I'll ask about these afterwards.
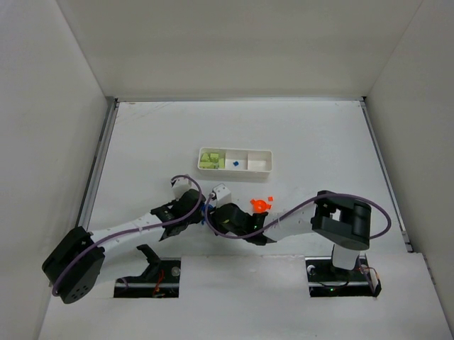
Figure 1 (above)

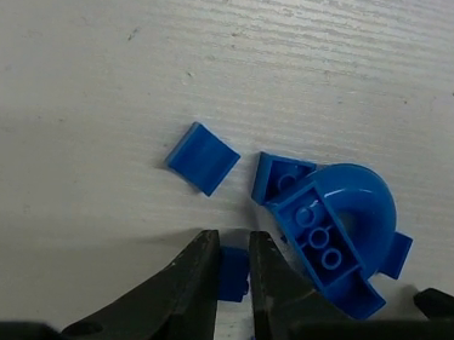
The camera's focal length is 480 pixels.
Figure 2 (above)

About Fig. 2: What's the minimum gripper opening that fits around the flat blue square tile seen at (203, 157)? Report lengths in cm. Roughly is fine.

2

